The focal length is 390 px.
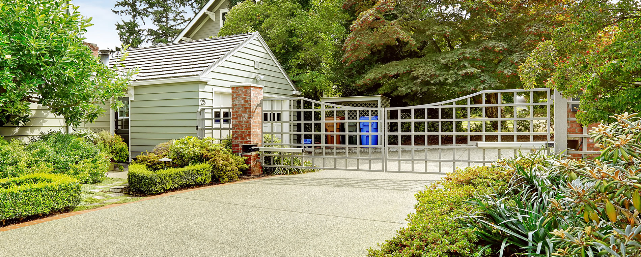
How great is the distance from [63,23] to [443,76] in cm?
1166

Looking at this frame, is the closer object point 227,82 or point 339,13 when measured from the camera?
point 227,82

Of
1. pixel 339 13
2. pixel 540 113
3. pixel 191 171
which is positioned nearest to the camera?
pixel 191 171

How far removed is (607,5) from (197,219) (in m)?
5.78

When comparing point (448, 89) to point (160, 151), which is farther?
point (448, 89)

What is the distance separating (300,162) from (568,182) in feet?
25.2

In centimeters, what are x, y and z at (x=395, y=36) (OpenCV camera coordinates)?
(276, -340, 1433)

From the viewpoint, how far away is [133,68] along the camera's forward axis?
12078 mm

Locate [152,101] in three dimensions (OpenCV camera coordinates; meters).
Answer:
(-4.91, -0.80, 11.38)

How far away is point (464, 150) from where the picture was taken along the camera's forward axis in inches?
576

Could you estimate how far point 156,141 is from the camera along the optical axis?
1140 centimetres

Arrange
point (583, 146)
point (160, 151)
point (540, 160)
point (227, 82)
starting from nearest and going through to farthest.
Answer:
point (540, 160), point (583, 146), point (160, 151), point (227, 82)

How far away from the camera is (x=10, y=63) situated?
5832 mm

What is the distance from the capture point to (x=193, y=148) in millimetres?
8273

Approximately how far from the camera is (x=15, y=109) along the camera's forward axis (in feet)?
21.5

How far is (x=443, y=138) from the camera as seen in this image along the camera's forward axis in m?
18.8

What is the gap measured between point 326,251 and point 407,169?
6.54 m

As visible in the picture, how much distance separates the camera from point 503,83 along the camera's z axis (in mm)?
14945

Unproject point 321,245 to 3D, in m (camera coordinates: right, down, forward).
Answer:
(0.01, 1.20, 3.98)

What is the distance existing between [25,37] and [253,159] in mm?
4795

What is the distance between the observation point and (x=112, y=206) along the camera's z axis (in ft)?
19.3

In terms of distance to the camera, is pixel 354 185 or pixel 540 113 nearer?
pixel 354 185

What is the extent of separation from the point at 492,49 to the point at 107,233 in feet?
43.4
